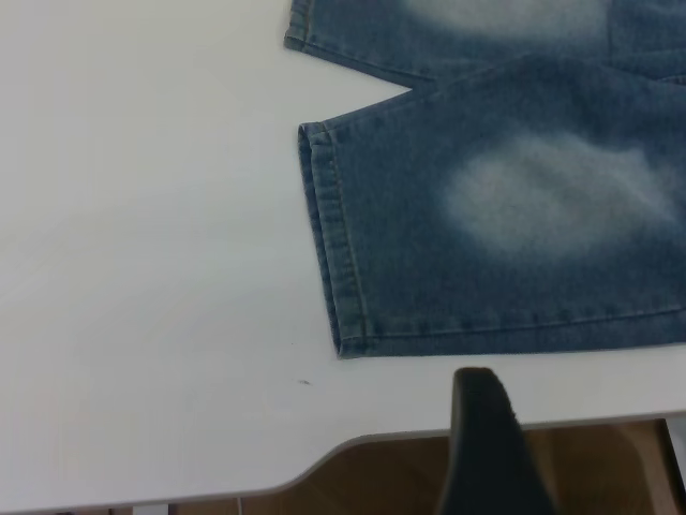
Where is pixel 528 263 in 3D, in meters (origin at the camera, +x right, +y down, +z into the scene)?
(0.114, -0.001, 0.421)

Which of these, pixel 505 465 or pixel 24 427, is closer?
pixel 505 465

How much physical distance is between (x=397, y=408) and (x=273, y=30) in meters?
0.268

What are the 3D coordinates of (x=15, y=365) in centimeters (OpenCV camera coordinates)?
(-18.9, 5.7, 37.5)

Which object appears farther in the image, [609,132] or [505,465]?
[609,132]

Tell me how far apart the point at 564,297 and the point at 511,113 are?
130 mm

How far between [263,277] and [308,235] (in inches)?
1.55

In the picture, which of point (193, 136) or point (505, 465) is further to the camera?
point (193, 136)

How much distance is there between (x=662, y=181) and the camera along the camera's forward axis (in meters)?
0.441

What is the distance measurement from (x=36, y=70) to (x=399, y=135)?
24.1 centimetres

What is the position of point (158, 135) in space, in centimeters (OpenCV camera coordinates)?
(-12.6, -8.5, 43.1)

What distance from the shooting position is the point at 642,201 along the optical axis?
43.7cm

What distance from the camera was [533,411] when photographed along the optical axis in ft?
1.249

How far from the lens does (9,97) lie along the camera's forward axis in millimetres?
427

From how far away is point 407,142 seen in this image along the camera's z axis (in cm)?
43.9

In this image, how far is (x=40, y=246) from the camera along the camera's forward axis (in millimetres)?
401

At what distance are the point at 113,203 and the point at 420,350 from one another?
0.213 metres

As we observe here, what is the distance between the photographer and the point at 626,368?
0.401 m

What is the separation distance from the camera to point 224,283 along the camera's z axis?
15.89 inches

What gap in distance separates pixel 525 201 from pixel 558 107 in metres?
0.071

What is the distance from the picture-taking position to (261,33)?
0.454 m
